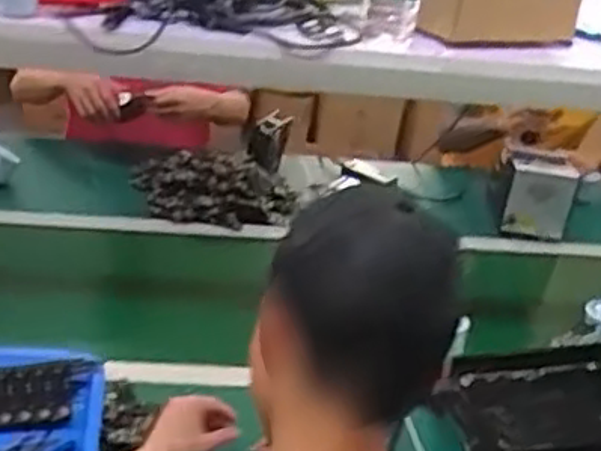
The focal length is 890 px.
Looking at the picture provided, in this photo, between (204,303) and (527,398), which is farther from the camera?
(204,303)

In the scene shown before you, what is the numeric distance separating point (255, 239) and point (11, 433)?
710mm

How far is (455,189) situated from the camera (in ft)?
6.624

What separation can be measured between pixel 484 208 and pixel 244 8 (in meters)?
0.821

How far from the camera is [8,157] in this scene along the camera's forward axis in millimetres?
1777

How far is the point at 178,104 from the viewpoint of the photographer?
1.911 metres

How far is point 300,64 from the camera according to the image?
1143mm

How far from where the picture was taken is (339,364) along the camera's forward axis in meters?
0.753

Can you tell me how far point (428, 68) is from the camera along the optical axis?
3.892ft

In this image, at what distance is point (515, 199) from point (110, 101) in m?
0.855

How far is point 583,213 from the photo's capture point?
7.439ft

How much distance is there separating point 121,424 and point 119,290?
0.392m

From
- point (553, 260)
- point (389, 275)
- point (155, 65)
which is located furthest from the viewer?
point (553, 260)

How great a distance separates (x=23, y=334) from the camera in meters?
1.446

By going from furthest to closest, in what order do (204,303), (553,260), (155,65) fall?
1. (553,260)
2. (204,303)
3. (155,65)

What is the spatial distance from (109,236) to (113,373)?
0.470 meters

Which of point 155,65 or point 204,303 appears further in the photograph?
point 204,303

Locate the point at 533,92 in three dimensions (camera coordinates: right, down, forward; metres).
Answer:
(0.313, -0.182, 1.247)

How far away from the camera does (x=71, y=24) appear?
1.064m

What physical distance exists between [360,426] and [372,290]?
0.110 metres

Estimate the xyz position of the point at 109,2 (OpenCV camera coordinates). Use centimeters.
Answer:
(-25.3, -29.5, 114.2)

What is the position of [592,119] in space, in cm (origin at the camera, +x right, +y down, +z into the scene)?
(67.7, -25.1, 217.3)

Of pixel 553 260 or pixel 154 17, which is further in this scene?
pixel 553 260
